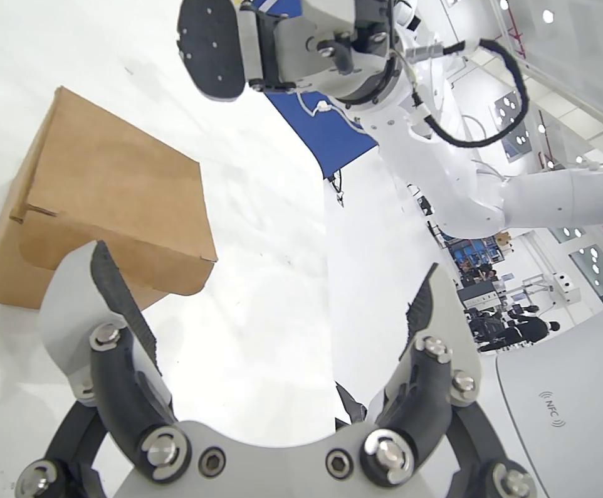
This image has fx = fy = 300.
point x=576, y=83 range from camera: 623 centimetres
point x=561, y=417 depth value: 32 centimetres
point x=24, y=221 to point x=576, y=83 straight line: 909 centimetres
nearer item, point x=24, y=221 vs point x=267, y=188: point x=24, y=221
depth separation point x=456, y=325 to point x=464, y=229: 38 centimetres
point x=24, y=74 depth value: 19 centimetres
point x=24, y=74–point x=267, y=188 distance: 29 centimetres
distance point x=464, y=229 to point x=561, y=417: 27 centimetres
